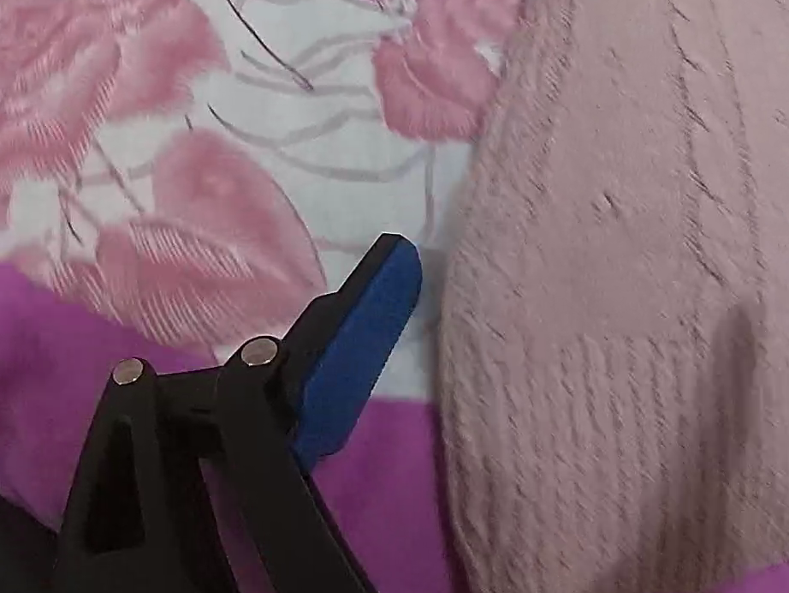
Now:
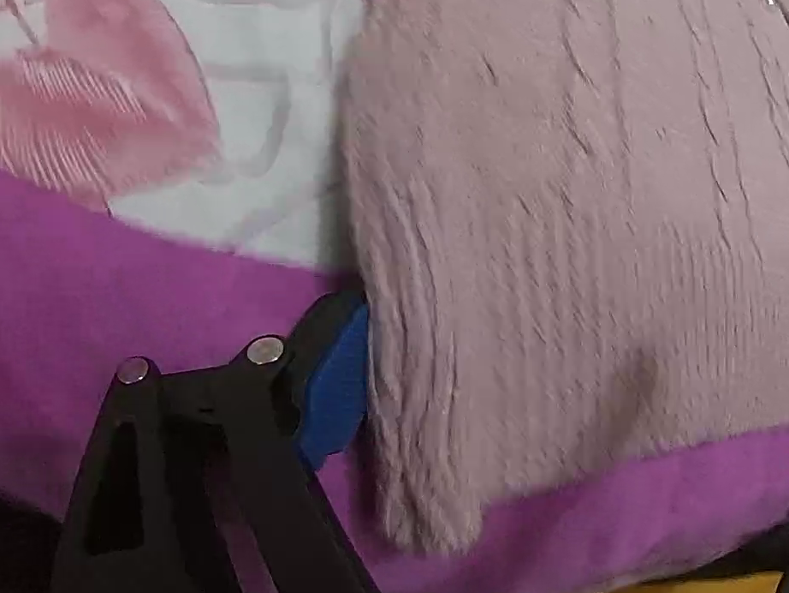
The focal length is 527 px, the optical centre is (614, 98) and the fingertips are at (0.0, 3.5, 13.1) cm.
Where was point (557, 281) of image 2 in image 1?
[685, 415]
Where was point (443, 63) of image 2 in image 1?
[556, 206]
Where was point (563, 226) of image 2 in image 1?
[692, 360]
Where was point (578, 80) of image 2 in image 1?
[704, 198]
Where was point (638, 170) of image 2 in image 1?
[773, 282]
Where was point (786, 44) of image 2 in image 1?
out of view
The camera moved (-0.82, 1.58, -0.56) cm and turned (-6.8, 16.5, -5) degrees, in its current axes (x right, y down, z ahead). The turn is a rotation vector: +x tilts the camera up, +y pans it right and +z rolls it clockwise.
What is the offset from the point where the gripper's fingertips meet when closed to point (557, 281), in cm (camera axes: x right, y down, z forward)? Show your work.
Same point in image 1: (685, 415)
Lens distortion: too large to triangulate
Depth by eye ≈ 11.3 cm
Right of the camera ≈ -1.3 cm
Down from the camera ≈ 4.1 cm
From the fingertips = (right, down, depth) − fingertips = (-1.3, 4.1, 11.3) − (0.0, 3.5, 13.1) = (-1.3, 0.6, -1.8) cm
Between the fingers? yes
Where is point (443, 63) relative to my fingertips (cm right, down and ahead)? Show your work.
Same point in image 1: (556, 206)
Lens distortion: small
With the camera's turn undone = (556, 206) rotated by (6.8, -16.5, 5) degrees = (388, 135)
Disparity in y = 135 − 63 = 72 px
Pixels from centre = 135 − 98 = 37 px
Depth = (focal length × move down − pixels from centre × move ahead) ÷ disparity = (527 × 1.58 − 37 × (-0.56)) ÷ 72 = (832.66 − (-20.72)) ÷ 72 = 853.38 ÷ 72 = 11.9 cm
Right of the camera = (x − centre x) × depth ÷ focal length = (443 − 614) × 11.9 ÷ 527 = -3.9 cm
Down from the camera = (y − centre y) × depth ÷ focal length = (63 − 98) × 11.9 ÷ 527 = -0.8 cm
From the fingertips = (right, down, depth) − fingertips = (-3.9, -0.8, 11.9) − (0.0, 3.5, 13.1) = (-3.9, -4.3, -1.2) cm
Between the fingers? no
